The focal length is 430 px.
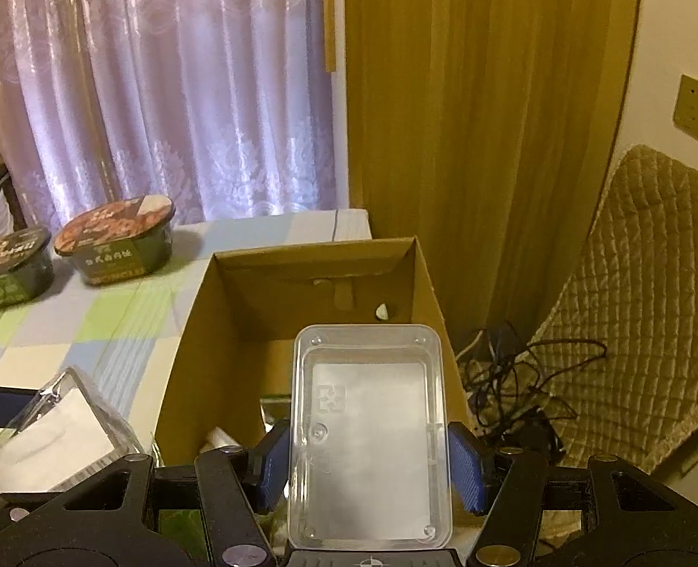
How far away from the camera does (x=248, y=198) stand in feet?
5.33

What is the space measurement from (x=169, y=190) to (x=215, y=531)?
5.531ft

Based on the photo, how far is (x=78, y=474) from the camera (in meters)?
0.12

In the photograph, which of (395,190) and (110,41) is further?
(110,41)

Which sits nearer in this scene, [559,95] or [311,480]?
[311,480]

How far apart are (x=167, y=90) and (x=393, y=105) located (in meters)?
1.08

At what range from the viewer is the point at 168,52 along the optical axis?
126.1 centimetres

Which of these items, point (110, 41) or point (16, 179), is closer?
point (110, 41)

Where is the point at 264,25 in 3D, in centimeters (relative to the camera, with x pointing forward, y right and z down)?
(123.0, -28.3, -85.6)

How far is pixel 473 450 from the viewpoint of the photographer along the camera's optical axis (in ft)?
0.34

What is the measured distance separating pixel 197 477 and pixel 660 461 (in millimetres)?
636

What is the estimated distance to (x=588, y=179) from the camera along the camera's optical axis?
2.409 ft

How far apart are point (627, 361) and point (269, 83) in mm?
1334

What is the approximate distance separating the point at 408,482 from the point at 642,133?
76.2cm

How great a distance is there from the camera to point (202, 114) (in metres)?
1.43

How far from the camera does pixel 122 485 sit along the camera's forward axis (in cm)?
7.5

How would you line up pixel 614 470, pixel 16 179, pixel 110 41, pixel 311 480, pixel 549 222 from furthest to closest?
pixel 16 179 → pixel 110 41 → pixel 549 222 → pixel 311 480 → pixel 614 470

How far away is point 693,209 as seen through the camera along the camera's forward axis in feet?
1.48

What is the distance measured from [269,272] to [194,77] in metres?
1.23

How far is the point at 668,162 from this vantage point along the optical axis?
50.6 centimetres

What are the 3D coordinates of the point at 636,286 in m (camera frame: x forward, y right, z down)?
(0.576, 0.451, -0.006)

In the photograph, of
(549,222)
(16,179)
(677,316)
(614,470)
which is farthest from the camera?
(16,179)

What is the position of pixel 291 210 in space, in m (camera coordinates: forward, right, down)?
(1.671, -0.225, -0.285)
